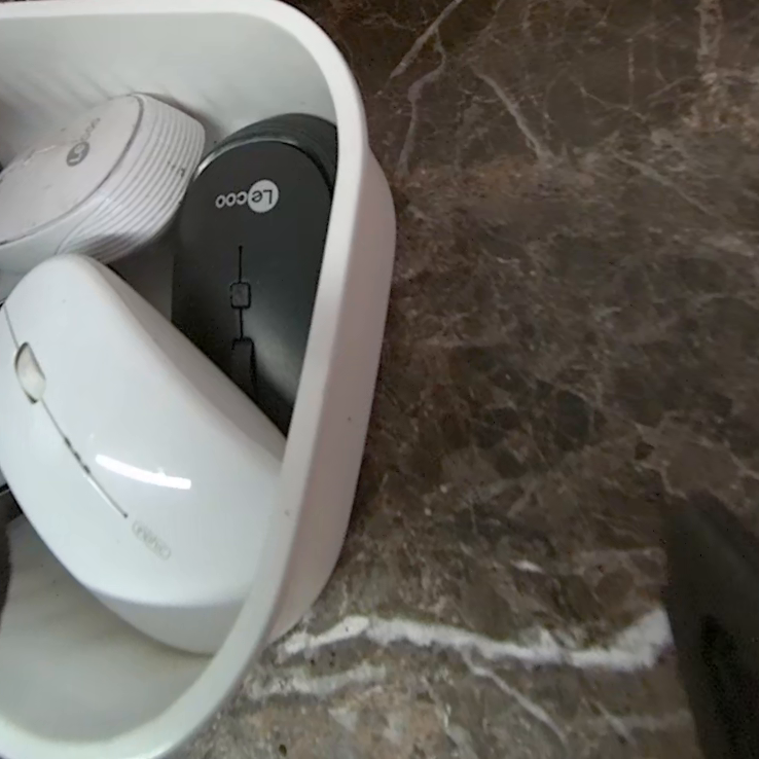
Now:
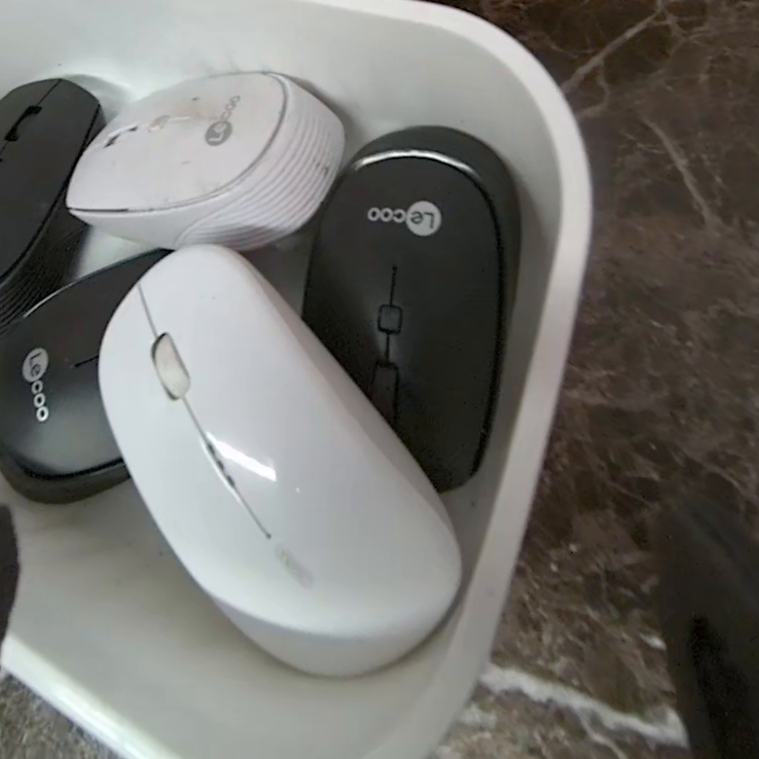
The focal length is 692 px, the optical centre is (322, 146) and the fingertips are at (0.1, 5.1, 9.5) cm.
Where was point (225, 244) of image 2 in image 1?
[83, 252]
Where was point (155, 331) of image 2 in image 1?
[17, 343]
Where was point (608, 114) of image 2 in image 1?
[445, 76]
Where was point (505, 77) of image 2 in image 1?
[297, 46]
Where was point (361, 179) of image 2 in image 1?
[210, 173]
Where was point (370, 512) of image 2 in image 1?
[213, 473]
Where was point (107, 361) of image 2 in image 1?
out of view
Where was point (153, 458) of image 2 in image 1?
[25, 464]
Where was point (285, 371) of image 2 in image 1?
[128, 354]
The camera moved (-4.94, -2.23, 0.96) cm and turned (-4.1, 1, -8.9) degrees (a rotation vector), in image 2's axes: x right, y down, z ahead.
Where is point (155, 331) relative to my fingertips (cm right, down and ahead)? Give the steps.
In image 1: (17, 343)
Lens distortion: small
Corrected for the turn = (17, 343) rotated by (4.1, -1, 8.9) degrees = (-16, 242)
Disparity in x = -16 - 155 = -171 px
Pixels from centre = -16 - 322 = -338 px
Depth = (focal length · move right - pixels from centre · move ahead) / disparity = (692 · (-4.94) - (-338) · 0.96) / (-171) = (-3418.48 - (-324.48)) / (-171) = -3094 / (-171) = 18.1 cm
Right of the camera ≈ -4.4 cm
Down from the camera ≈ 4.5 cm
Offset = (right, down, depth) - fingertips = (-4.4, 4.5, 18.1) - (0.1, 5.1, 9.5) = (-4.5, -0.6, 8.6) cm
Would the fingertips close on that exact spot? no
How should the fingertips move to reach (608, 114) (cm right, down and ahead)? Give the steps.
In image 1: (445, 76)
Lens distortion: small
Corrected for the turn = (445, 76) rotated by (4.1, -1, 8.9) degrees = (447, 45)
Disparity in x = 447 - 608 = -161 px
Pixels from centre = 447 - 322 = 125 px
Depth = (focal length · move right - pixels from centre · move ahead) / disparity = (692 · (-4.94) - 125 · 0.96) / (-161) = (-3418.48 - 120) / (-161) = -3538.48 / (-161) = 22.0 cm
Right of the camera = (x - centre x) · depth / focal length = (608 - 322) · 22.0 / 692 = 9.1 cm
Down from the camera = (y - centre y) · depth / focal length = (114 - 146) · 22.0 / 692 = -1.0 cm
Offset = (right, down, depth) - fingertips = (9.1, -1.0, 22.0) - (0.1, 5.1, 9.5) = (9.0, -6.1, 12.5) cm
Would the fingertips close on that exact spot? no
